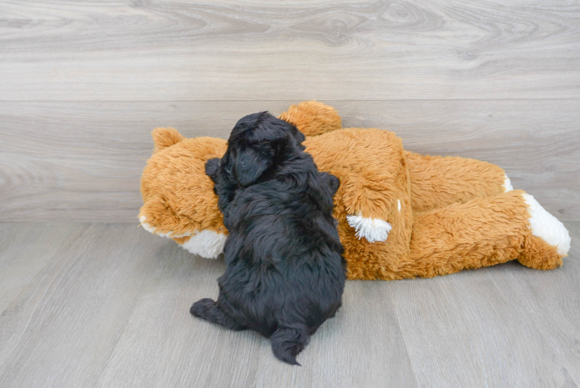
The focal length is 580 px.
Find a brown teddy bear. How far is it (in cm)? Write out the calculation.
Position in the image: (367, 202)
Opposite edges: (145, 172), (565, 228)
Size in pixels = √((565 − 145)² + (228 − 172)²) = 424 px
Actual size ≈ 55.0 cm
Depth = focal length × actual size / size in pixels = 580 × 55.0 / 424 = 75.2 cm
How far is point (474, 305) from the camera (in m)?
0.705
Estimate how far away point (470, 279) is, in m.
0.756
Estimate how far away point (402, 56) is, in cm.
81.9
